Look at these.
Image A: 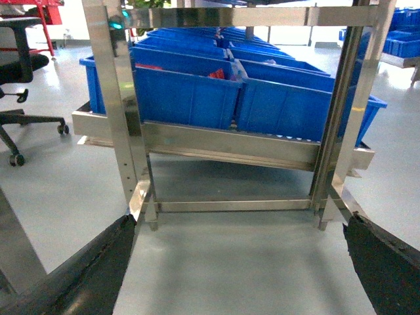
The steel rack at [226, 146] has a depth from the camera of 85.0 cm.
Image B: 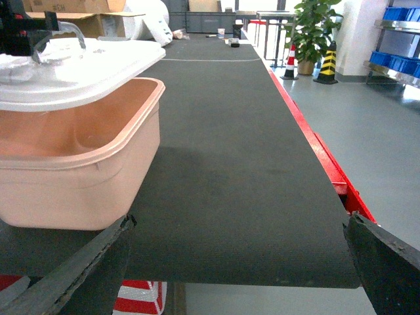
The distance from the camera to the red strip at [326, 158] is 59.3 cm.
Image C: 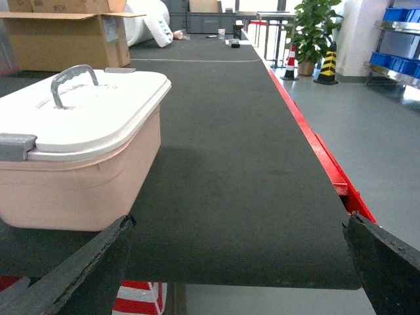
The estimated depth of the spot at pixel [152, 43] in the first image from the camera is 138.6 cm.
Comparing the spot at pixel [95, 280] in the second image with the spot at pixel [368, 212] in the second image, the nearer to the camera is the spot at pixel [95, 280] in the second image.
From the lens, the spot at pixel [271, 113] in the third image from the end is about 85.9 cm away.
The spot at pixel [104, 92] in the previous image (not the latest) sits 29.6 cm from the camera.
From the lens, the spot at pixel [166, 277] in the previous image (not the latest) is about 37.5 cm away.
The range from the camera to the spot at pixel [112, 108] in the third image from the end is 71.3 cm.
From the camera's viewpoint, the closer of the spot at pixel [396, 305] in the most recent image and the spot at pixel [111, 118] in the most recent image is the spot at pixel [396, 305] in the most recent image.
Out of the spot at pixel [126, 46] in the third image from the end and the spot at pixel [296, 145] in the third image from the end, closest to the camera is the spot at pixel [126, 46] in the third image from the end.
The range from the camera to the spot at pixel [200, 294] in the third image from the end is 69.3 cm.
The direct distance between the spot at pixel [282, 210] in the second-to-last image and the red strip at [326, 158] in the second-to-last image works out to 22.9 cm.
